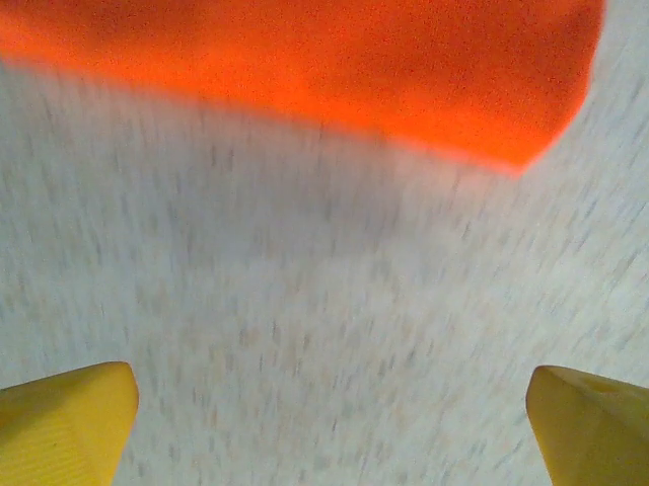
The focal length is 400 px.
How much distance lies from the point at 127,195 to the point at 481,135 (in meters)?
0.141

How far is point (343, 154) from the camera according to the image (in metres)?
0.167

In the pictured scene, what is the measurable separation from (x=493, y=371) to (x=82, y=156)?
0.623ft

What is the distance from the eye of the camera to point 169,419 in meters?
0.151

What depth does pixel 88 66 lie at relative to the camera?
146 millimetres

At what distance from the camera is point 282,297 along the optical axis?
159mm

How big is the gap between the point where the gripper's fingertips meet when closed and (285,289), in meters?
0.070

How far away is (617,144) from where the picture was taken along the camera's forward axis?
178 millimetres

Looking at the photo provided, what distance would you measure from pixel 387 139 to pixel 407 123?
20 millimetres

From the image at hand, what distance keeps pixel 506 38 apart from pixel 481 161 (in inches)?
1.90

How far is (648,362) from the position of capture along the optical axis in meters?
0.169

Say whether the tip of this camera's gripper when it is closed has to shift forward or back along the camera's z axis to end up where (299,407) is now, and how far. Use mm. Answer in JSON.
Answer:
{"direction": "forward", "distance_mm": 62}

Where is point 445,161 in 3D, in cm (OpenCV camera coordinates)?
(5.3, -3.5, 17.1)

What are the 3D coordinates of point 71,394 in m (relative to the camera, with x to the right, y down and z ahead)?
(-0.048, 0.029, 0.074)

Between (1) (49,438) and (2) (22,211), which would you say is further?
(2) (22,211)

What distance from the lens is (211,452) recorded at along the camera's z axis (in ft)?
0.495

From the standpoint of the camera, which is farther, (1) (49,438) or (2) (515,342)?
(2) (515,342)

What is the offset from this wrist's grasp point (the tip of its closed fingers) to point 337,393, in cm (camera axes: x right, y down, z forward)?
(0.4, 2.6, 6.4)

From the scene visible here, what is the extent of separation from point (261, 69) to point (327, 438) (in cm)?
14.5

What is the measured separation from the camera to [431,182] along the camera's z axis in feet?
0.555

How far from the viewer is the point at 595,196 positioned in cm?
17.5

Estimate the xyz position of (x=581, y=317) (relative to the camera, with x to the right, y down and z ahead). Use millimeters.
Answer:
(111, 32, 169)

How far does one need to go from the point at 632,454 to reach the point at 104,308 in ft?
0.534

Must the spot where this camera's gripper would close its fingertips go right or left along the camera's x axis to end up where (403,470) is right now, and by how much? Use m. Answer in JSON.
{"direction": "right", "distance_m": 0.030}
